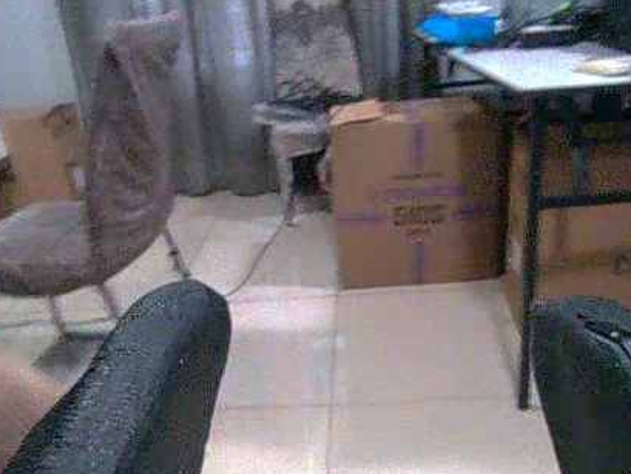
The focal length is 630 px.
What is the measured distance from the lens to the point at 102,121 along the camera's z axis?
3.810ft

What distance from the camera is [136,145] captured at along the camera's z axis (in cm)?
123.3

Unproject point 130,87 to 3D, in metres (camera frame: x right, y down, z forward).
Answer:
(-0.331, -0.266, 1.147)

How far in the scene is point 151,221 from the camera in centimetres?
137.2

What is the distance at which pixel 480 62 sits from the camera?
1.40 meters

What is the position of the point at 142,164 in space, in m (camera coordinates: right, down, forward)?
(-0.347, -0.143, 1.278)

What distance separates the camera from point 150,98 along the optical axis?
3.995 feet

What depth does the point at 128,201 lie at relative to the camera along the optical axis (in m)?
1.27

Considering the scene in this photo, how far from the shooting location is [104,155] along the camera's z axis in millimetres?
1190

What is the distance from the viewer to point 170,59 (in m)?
1.29

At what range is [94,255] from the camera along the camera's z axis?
4.098ft
